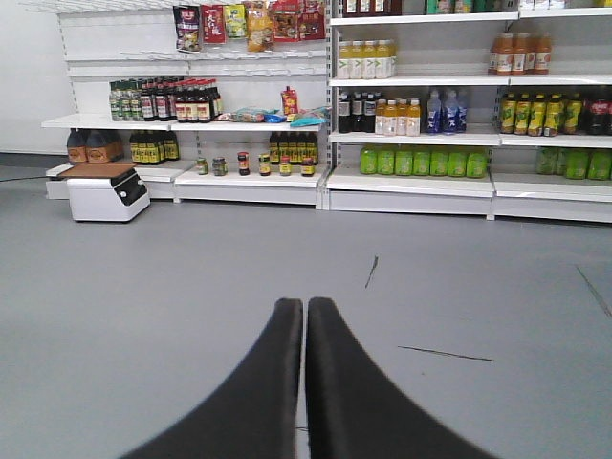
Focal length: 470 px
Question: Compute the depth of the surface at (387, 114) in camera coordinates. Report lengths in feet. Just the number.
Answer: 8.4

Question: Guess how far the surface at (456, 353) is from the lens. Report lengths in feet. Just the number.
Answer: 5.1

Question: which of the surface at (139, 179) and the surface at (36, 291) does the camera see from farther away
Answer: surface at (139, 179)

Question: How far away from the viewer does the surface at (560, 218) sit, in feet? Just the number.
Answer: 8.1

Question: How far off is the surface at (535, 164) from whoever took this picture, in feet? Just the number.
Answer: 9.1

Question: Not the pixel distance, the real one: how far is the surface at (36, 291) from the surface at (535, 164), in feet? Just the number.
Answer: 8.7

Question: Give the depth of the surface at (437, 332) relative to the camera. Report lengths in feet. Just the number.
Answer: 5.4

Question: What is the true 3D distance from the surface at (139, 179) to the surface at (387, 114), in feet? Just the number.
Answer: 5.0

